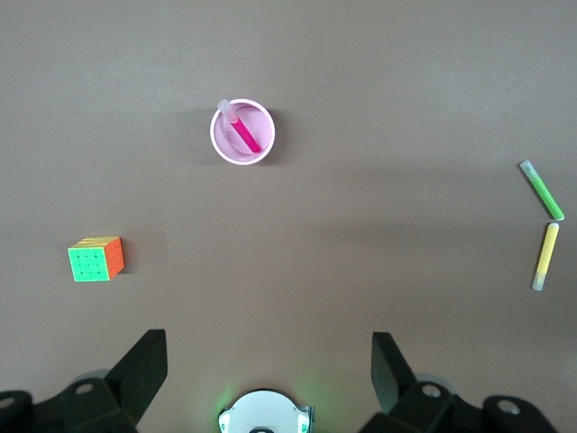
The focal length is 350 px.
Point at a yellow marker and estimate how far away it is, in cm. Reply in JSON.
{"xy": [554, 227], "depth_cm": 62.9}
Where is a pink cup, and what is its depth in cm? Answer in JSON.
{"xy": [229, 144], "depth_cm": 56.5}
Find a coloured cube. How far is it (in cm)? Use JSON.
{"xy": [96, 261], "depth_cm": 57.1}
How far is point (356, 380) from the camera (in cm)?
71.7
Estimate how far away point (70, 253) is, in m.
0.566
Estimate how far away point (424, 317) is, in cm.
68.0
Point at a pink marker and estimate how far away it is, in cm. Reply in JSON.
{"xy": [225, 107], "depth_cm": 46.3}
